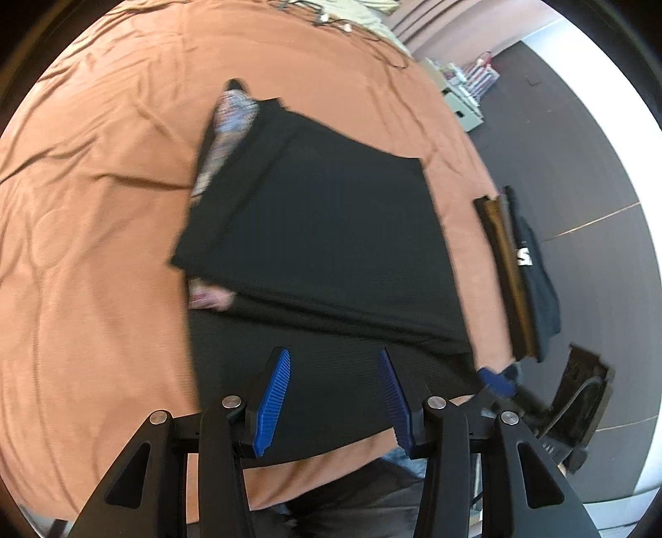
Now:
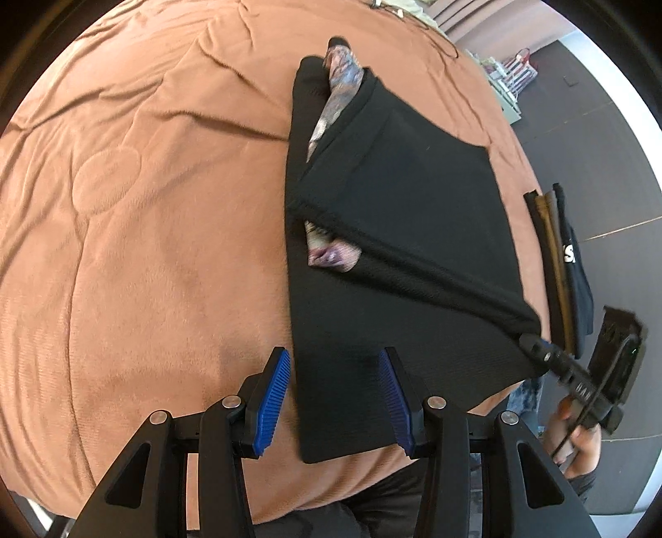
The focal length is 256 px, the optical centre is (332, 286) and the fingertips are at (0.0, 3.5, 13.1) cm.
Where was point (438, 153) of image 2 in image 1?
[356, 174]
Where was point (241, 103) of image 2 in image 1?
[156, 156]
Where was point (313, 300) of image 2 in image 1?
[207, 335]
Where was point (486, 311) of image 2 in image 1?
[396, 336]
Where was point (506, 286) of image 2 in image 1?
[423, 308]
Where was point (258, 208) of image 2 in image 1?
[165, 256]
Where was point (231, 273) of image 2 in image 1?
[145, 314]
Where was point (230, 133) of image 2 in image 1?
[144, 188]
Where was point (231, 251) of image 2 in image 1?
[144, 296]
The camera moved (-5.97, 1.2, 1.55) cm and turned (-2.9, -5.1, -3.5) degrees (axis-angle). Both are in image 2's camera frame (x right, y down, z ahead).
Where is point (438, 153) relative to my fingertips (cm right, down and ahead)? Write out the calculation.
In image 1: (356, 174)
Lens distortion: too large to triangulate
Depth by eye: about 23.5 cm
Right of the camera: about 11.6 cm
Down from the camera: about -14.5 cm
Offset = (right, down, depth) - fingertips = (11.6, -14.5, 23.5) - (0.0, 3.5, 13.1) = (11.6, -18.0, 10.4) cm
Is that point where the fingertips would close? no
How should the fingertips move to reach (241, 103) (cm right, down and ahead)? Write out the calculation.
In image 1: (156, 156)
Lens distortion: too large to triangulate
Depth by eye: about 15.1 cm
Right of the camera: about -7.0 cm
Down from the camera: about -14.2 cm
Offset = (right, down, depth) - fingertips = (-7.0, -14.2, 15.1) - (0.0, 3.5, 13.1) = (-7.0, -17.7, 2.0) cm
Is that point where the fingertips would close? no
